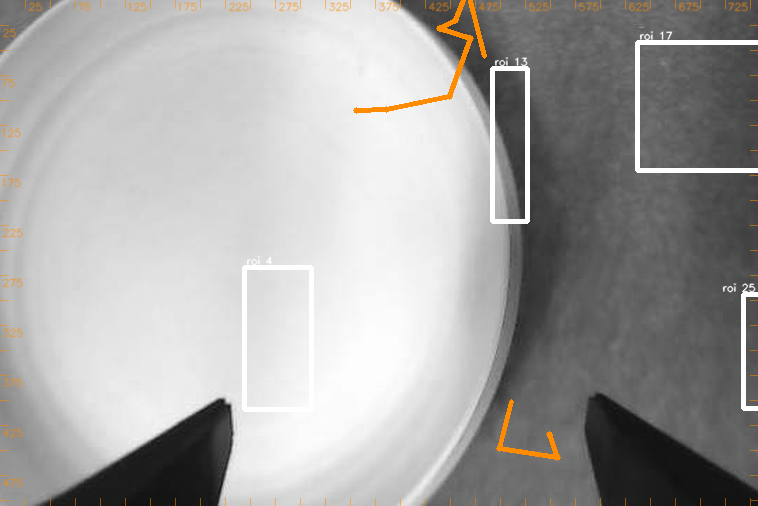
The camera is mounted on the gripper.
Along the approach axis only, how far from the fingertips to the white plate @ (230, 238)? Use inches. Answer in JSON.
{"result_in": 4.6}
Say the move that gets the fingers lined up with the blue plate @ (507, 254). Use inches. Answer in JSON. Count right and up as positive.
{"right_in": 1.1, "up_in": 0.3}
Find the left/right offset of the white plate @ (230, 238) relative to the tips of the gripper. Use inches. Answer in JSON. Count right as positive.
{"right_in": -2.6}
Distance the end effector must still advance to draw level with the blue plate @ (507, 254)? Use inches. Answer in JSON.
{"result_in": 2.8}
